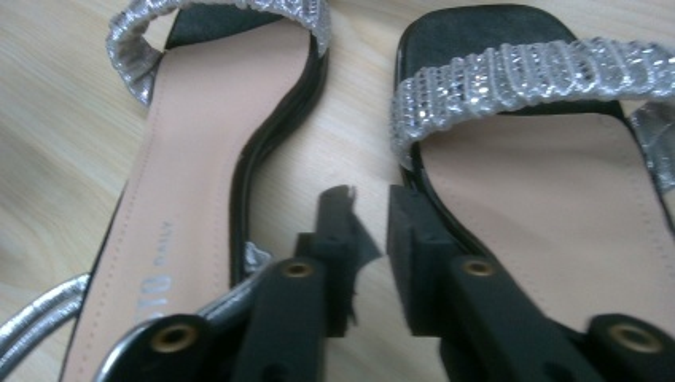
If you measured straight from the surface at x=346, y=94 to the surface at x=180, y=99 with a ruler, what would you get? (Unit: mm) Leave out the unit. 78
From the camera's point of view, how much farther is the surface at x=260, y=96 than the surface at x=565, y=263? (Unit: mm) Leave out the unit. 63
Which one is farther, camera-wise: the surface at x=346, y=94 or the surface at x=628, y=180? surface at x=346, y=94
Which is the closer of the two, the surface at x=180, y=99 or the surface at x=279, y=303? surface at x=279, y=303
